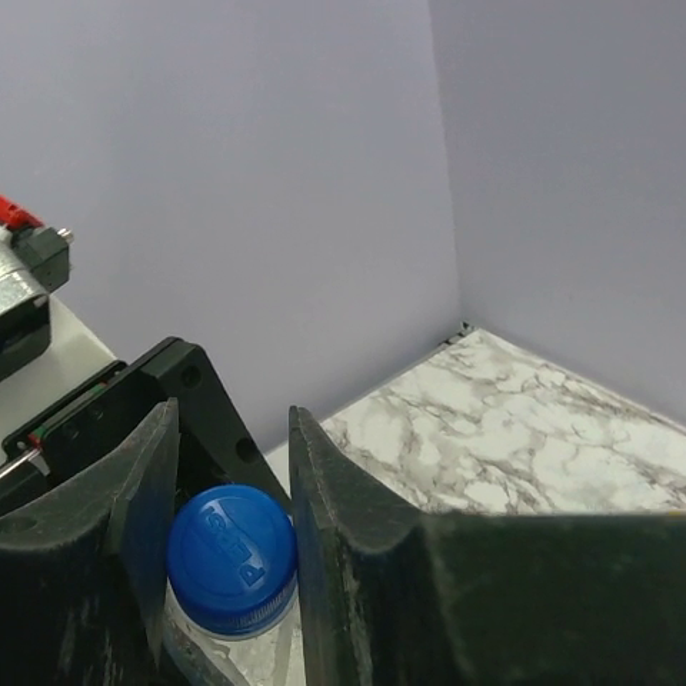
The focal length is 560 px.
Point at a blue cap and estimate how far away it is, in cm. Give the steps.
Location: (230, 555)
Opposite edges: (231, 483), (231, 638)
Apparent size = 638 − 483 = 155 px
Actual size ≈ 3.2 cm
Depth = focal length × actual size ÷ apparent size = 560 × 3.2 ÷ 155 = 11.6 cm
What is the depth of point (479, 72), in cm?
73.8
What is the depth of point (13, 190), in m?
0.597
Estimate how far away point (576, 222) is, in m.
0.724
